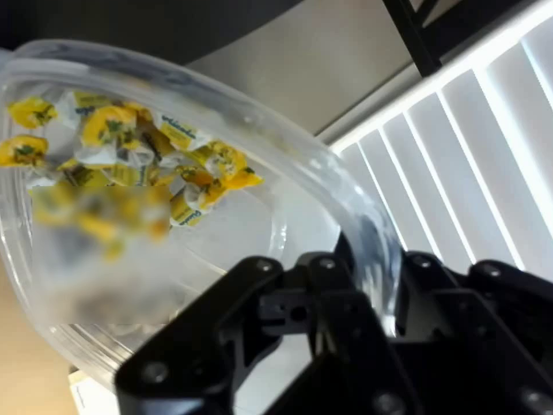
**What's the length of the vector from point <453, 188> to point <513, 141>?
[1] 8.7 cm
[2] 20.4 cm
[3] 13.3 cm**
3

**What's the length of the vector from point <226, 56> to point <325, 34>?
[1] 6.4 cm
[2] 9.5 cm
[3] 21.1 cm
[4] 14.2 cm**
4

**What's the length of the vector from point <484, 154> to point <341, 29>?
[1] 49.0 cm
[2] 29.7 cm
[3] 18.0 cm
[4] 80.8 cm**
2

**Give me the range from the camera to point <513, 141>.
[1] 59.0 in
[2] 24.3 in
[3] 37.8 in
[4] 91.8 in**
2

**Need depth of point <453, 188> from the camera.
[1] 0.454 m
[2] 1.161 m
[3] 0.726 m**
3

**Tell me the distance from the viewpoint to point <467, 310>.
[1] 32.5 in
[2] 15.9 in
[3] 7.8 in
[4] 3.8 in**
4

